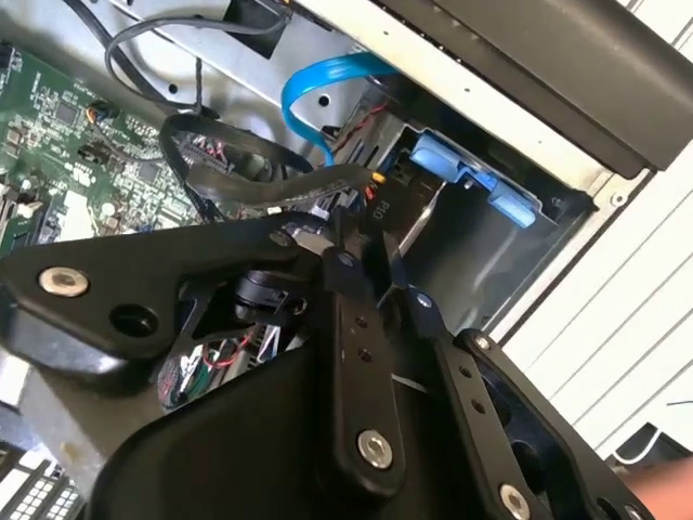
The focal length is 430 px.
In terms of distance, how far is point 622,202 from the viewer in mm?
138

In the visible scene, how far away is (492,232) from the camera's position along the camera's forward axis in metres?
0.202

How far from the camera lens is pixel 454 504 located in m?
0.066

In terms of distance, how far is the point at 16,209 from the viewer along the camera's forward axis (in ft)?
0.887

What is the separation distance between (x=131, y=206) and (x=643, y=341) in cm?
42.0

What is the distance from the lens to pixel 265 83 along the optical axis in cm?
18.8

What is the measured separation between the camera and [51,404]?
61 millimetres

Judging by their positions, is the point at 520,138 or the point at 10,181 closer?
the point at 520,138

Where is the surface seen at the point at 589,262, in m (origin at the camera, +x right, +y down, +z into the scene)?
(0.191, -0.001, 0.334)

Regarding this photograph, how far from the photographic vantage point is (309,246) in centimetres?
11.6

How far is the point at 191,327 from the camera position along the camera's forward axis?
0.088 m

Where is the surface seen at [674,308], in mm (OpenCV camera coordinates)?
(268, 36, 347)

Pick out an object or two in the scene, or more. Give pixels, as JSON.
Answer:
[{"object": "flat dark ribbon cable", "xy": [261, 184]}, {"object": "blue cable", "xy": [331, 72]}]

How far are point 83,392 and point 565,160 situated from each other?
0.138 metres

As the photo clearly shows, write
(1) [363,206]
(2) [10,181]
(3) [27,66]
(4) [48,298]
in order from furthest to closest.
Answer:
(2) [10,181] → (3) [27,66] → (1) [363,206] → (4) [48,298]

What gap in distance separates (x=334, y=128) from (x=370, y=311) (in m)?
0.123

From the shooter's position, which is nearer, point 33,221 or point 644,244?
point 33,221

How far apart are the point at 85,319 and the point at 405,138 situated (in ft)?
0.379
